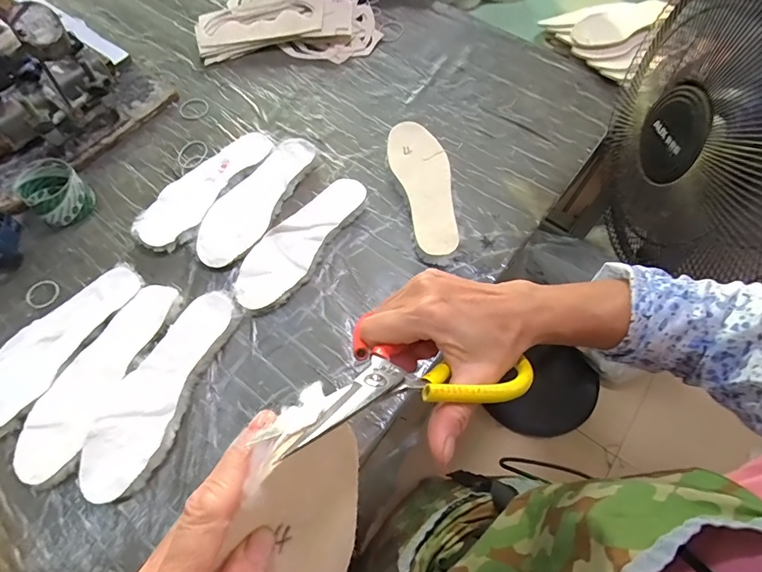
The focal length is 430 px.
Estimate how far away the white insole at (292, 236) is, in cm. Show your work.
Edge pixels: (238, 304), (360, 183)
True size ≈ 25.6 cm
Size in pixels = √((360 - 238)² + (304 - 183)²) = 172 px
Depth = focal length · true size / size in pixels = 430 · 25.6 / 172 = 64.0 cm
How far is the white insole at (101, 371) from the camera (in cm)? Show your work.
Edge pixels: (149, 285), (26, 484)
True size ≈ 29.4 cm
Size in pixels = √((149 - 26)² + (484 - 285)²) = 234 px
Depth = focal length · true size / size in pixels = 430 · 29.4 / 234 = 54.0 cm
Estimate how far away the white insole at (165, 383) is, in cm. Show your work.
Edge pixels: (218, 290), (91, 503)
True size ≈ 30.9 cm
Size in pixels = √((218 - 91)² + (503 - 290)²) = 248 px
Depth = focal length · true size / size in pixels = 430 · 30.9 / 248 = 53.6 cm
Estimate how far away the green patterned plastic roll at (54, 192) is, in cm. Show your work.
Edge pixels: (30, 164), (81, 220)
True size ≈ 11.6 cm
Size in pixels = √((81 - 30)² + (220 - 164)²) = 76 px
Depth = focal length · true size / size in pixels = 430 · 11.6 / 76 = 65.6 cm
